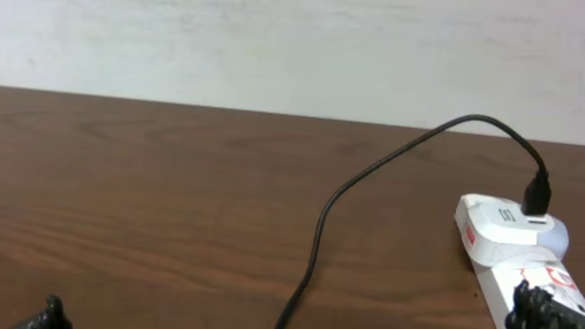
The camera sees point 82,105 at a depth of 60.1 centimetres.
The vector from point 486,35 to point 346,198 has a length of 28.6 centimetres.
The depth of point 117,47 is 59.6 centimetres.
